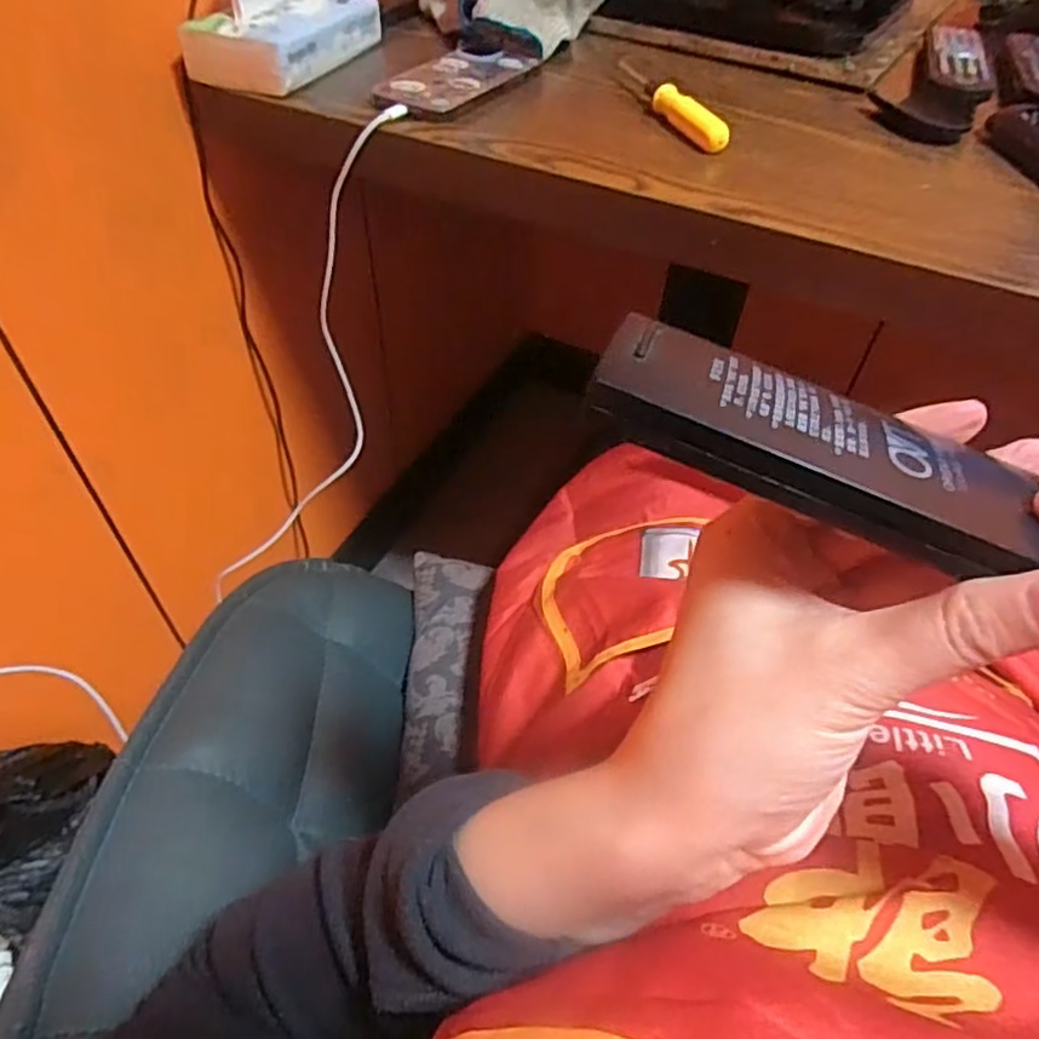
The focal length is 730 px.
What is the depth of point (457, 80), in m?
0.557
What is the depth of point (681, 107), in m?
0.539
